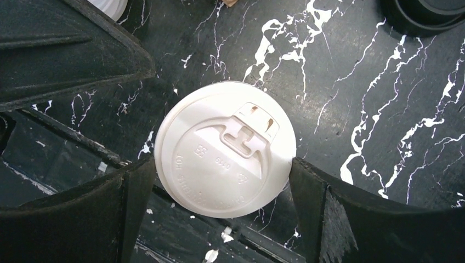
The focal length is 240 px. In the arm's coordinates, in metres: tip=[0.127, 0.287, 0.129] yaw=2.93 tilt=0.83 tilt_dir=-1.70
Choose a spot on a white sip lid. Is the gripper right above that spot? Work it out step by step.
White sip lid: pixel (225, 148)
Going straight down, the gripper lands at: (220, 162)
Error right in the image ≈ 0.004 m
Error up in the image ≈ 0.009 m
Image right, in the arm's axes = (cos(yaw), sin(yaw)) = (cos(2.93), sin(2.93)) = (-0.978, 0.210)
Image up, in the arm's axes = (-sin(yaw), cos(yaw)) = (-0.210, -0.978)
Move = error right · image right + error up · image up = 0.004 · (-0.978, 0.210) + 0.009 · (-0.210, -0.978) = (-0.006, -0.008) m
New position = tip + move = (0.127, 0.287) + (-0.006, -0.008) = (0.121, 0.279) m
Length of the move = √((-0.006)² + (-0.008)²) = 0.010 m
Lined up (within 0.02 m)? 0.010 < 0.02, so yes
